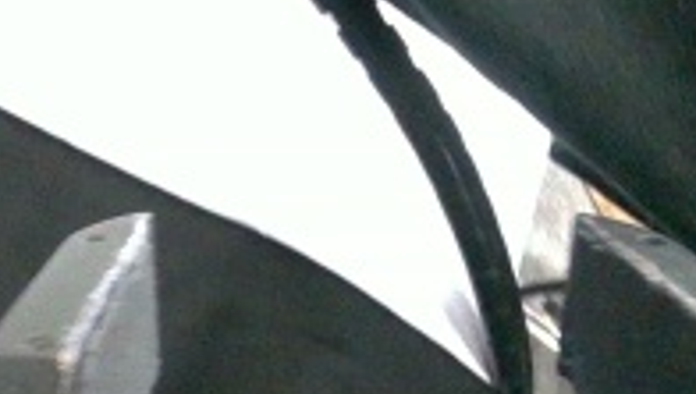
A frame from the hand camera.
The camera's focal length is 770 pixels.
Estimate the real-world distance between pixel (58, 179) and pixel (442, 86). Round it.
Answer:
Approximately 6 inches
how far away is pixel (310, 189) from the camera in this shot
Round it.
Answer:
Approximately 8 inches
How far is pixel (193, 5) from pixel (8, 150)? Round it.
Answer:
Approximately 3 inches
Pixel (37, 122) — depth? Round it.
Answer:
Approximately 7 inches
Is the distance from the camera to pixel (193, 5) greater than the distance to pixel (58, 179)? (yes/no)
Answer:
Yes
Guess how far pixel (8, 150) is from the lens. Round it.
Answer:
Approximately 6 inches
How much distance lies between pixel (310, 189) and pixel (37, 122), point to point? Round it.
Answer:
Approximately 3 inches
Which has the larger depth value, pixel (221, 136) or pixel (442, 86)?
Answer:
Pixel (442, 86)
